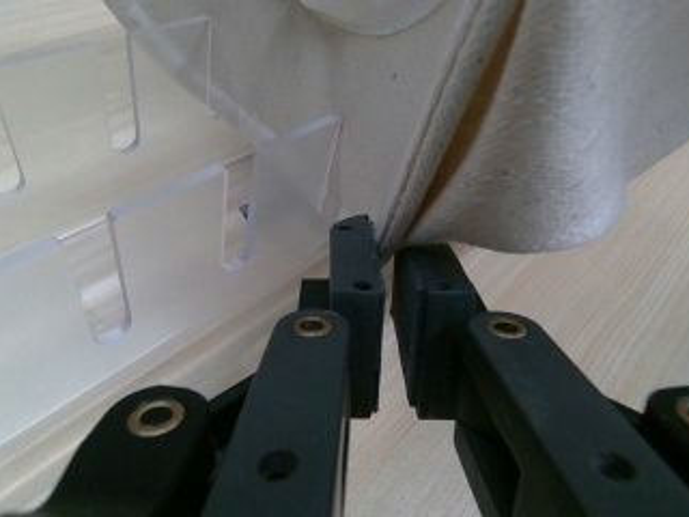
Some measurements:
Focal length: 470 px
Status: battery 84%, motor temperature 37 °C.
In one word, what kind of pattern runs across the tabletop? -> Woodgrain
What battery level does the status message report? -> The battery level is reported as 84%.
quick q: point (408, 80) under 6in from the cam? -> Yep.
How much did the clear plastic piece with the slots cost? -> I can't tell its price from a photo.
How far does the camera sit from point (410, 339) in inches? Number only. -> 3.5
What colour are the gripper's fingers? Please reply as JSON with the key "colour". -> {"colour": "black"}
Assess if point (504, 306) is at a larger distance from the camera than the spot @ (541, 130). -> Yep.
